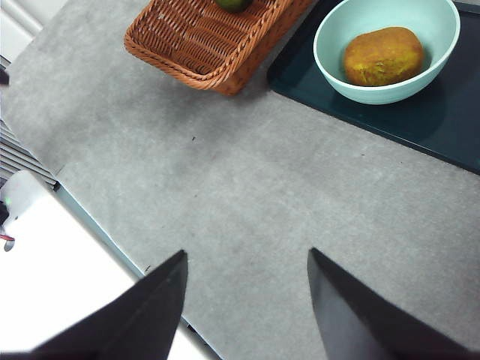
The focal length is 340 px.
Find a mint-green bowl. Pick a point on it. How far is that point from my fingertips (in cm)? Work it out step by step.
Where the fingertips would meet: at (248, 260), depth ~ 12.3 cm
Mint-green bowl: at (325, 55), depth ~ 32.9 cm
Ahead = object depth - fingertip depth = 32.9 - 12.3 = 20.6 cm
Right of the fingertips ~ 7.7 cm
Down from the fingertips ~ -14.9 cm
Distance = sqrt(ahead**2 + right**2 + down**2) = sqrt(20.6**2 + 7.7**2 + (-14.9)**2) = 26.6 cm
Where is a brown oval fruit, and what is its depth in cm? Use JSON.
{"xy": [382, 55], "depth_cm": 30.1}
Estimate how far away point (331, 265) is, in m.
0.11
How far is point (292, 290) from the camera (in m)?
0.30
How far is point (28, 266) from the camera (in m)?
0.42
